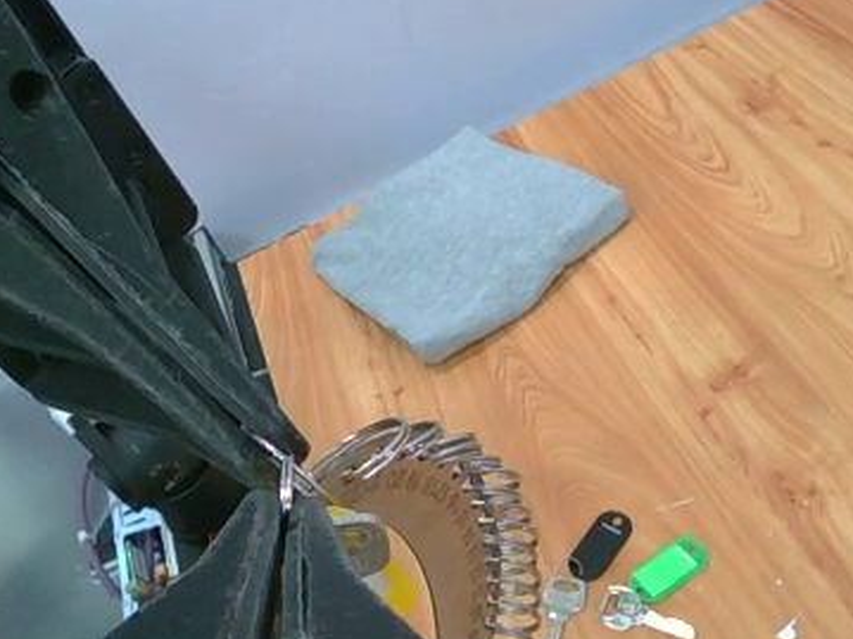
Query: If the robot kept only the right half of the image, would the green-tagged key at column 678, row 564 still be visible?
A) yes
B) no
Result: A)
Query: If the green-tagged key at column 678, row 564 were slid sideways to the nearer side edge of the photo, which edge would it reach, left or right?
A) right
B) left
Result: A)
